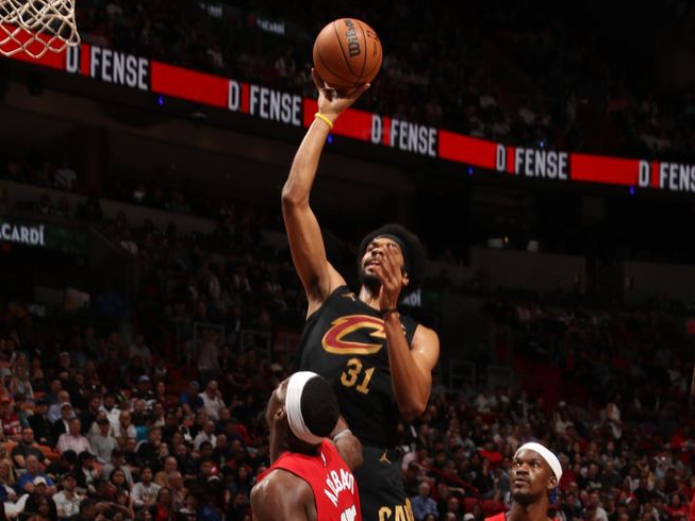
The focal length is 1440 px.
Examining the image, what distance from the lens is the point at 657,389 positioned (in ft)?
81.9

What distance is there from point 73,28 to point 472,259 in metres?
20.9

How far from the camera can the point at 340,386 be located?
5.01 m

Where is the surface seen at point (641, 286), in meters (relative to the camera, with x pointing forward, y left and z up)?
(29.30, -5.97, -0.53)

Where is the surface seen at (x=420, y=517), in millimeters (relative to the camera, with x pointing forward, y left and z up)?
(14926, -762, -2668)

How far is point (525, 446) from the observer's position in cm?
697

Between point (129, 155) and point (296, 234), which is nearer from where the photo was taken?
point (296, 234)

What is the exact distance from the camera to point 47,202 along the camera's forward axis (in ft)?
69.1

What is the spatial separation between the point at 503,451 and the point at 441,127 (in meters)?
7.56

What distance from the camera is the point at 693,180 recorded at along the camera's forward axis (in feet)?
89.2

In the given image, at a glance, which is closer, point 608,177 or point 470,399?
point 470,399

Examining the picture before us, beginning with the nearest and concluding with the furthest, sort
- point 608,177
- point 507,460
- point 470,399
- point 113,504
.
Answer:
point 113,504 < point 507,460 < point 470,399 < point 608,177

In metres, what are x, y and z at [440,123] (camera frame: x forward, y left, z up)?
(25.01, -1.60, 2.37)

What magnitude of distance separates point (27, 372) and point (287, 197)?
11.1 metres

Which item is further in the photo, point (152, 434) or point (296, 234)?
point (152, 434)

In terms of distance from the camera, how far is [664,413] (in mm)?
24050

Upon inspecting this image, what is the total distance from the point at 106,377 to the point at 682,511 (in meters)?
7.52

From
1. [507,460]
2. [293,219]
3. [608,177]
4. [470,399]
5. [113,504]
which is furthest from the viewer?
[608,177]

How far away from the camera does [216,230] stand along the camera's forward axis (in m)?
23.9

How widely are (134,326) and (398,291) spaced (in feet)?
51.5

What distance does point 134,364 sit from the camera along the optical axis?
1767cm

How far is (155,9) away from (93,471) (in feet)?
34.3

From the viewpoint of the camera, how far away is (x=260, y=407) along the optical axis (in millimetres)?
18143
